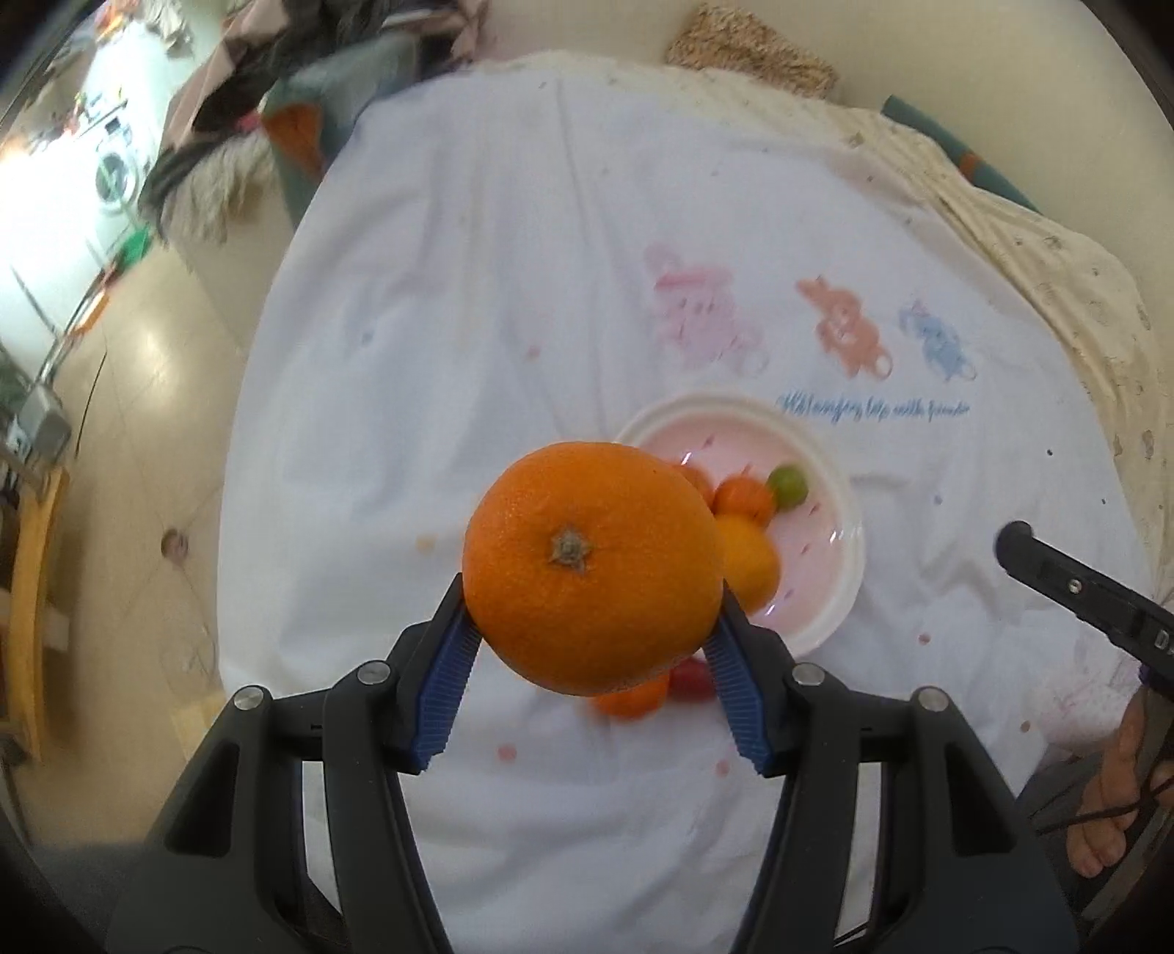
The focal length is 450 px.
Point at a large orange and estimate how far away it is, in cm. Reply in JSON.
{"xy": [593, 551], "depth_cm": 8.4}
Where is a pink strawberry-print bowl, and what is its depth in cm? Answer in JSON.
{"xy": [723, 435], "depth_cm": 33.5}
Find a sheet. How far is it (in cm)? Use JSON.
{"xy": [470, 303], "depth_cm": 34.5}
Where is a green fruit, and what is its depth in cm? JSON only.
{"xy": [789, 485], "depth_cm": 30.5}
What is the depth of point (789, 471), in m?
0.309
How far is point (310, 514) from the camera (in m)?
0.241
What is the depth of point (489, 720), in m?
0.209
